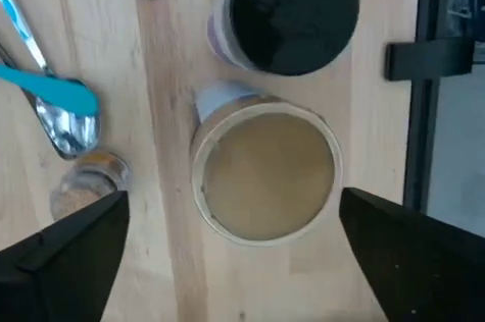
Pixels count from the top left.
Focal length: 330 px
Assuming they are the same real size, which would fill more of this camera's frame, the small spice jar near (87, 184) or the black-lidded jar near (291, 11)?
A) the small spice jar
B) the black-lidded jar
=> B
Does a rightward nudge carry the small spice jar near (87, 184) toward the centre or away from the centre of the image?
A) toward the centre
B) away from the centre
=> A
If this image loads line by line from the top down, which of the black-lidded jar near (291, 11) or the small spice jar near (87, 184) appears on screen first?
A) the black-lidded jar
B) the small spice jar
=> A
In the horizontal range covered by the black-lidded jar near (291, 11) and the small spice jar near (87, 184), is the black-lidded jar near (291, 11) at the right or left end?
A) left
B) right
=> B
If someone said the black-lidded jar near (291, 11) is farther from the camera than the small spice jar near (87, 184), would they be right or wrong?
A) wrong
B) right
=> A
